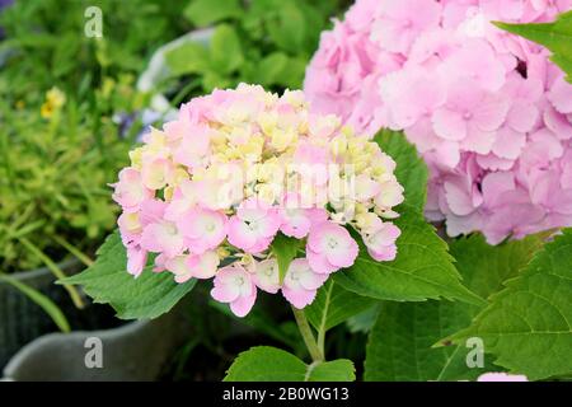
What's the grasp width for the green stem at pixel (308, 336) in centimetres?

~0.5 cm

Estimate the real-world distance between the small green leaf at pixel (408, 269) and the green stem at pixel (308, 336). (in centimetres)

~6.6 cm

